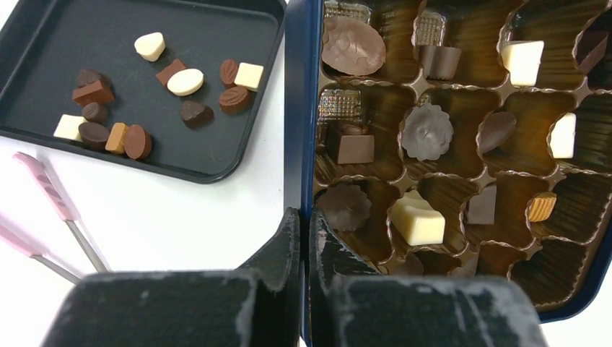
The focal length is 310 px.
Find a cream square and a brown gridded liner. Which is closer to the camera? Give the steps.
Cream square: at (249, 75), depth ≈ 33.8 cm
Brown gridded liner: at (475, 27), depth ≈ 15.6 cm
Depths: 15.6 < 33.8
Answer: brown gridded liner
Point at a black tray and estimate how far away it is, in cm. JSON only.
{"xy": [64, 36], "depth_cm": 39.6}
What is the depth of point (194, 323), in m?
0.03
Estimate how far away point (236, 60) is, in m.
0.36
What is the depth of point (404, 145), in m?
0.17
